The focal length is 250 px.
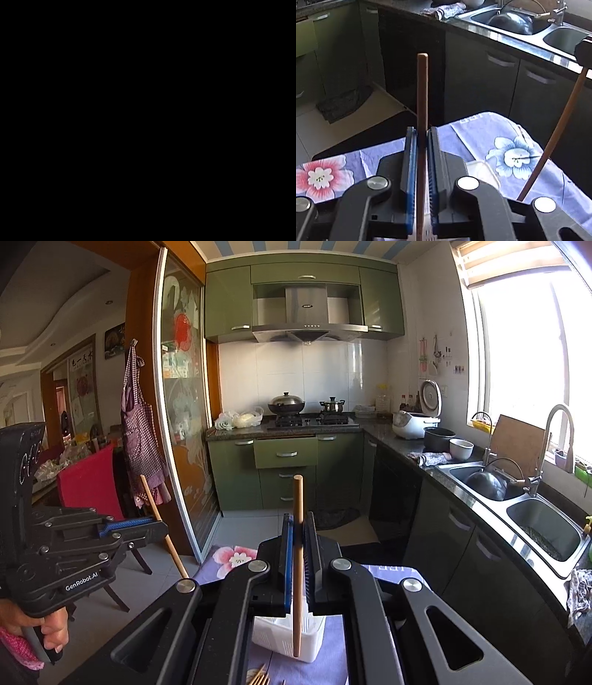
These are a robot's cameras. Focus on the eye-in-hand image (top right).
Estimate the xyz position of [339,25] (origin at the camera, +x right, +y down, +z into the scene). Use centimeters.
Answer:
(-74.8, -65.9, 154.8)

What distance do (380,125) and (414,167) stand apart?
167.5cm

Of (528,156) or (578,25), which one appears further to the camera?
(578,25)

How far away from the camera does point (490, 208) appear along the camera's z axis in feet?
0.248

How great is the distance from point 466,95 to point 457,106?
12.2 centimetres

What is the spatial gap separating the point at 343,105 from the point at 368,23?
26.50 inches

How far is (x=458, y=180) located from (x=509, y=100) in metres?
0.988

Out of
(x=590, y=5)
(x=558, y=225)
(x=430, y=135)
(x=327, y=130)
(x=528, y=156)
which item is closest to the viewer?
(x=558, y=225)

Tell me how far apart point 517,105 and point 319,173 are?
0.793m

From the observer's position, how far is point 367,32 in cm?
166.9

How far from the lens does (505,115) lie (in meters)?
1.089

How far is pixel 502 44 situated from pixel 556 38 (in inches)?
13.57

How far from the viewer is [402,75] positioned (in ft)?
5.200

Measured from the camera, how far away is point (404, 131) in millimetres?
1677

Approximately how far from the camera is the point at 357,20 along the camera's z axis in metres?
1.633

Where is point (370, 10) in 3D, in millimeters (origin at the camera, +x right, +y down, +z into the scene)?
(-491, -727, 1476)

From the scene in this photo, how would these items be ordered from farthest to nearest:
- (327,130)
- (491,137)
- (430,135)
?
(327,130) > (491,137) > (430,135)

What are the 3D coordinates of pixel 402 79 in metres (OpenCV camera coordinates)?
(-0.275, -0.272, 1.613)

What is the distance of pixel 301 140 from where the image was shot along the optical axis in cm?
153.8

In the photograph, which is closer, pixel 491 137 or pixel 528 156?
pixel 528 156

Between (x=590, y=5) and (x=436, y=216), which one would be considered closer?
(x=436, y=216)

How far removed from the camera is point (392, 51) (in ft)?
4.986

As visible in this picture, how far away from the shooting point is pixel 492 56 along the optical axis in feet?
3.189
